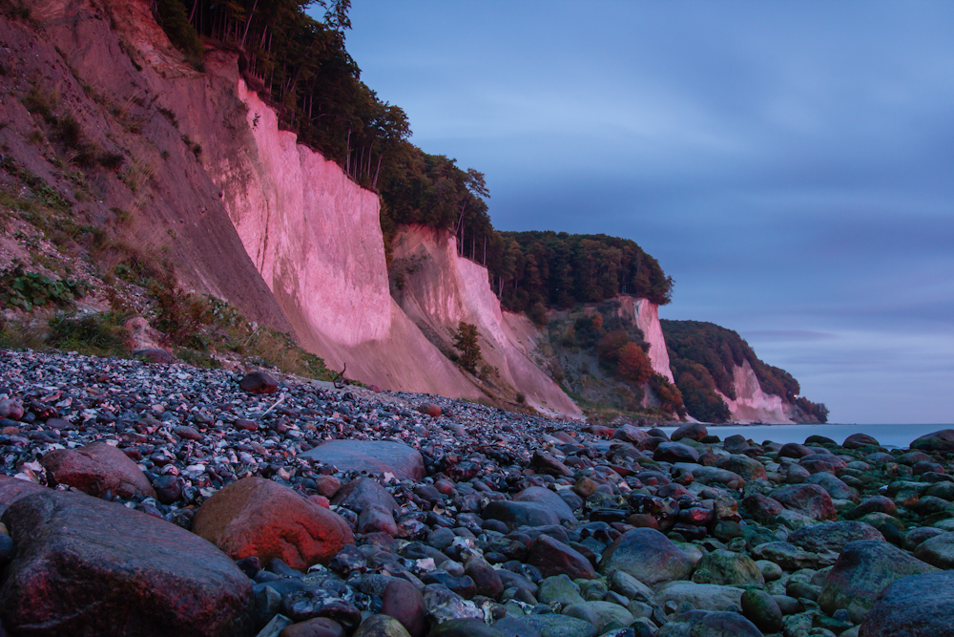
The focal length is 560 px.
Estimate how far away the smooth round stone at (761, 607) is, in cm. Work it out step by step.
Edge pixels: (743, 592), (781, 628)
Physical size ≈ 32.5 cm
Size in pixels = √((781 - 743)² + (628 - 592)²) = 52 px
Distance from the camera = focal length × physical size / size in pixels = 560 × 32.5 / 52 = 350.0 cm
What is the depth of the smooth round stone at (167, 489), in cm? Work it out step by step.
Edge pixels: (153, 486), (181, 486)
Physical size ≈ 19.0 cm
Size in pixels = 181 - 153 = 28 px
Distance from the camera = focal length × physical size / size in pixels = 560 × 19.0 / 28 = 380.0 cm
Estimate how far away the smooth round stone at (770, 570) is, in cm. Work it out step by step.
Edge pixels: (762, 559), (773, 580)
Physical size ≈ 19.3 cm
Size in pixels = √((773 - 762)² + (580 - 559)²) = 24 px
Distance from the camera = focal length × physical size / size in pixels = 560 × 19.3 / 24 = 450.3 cm
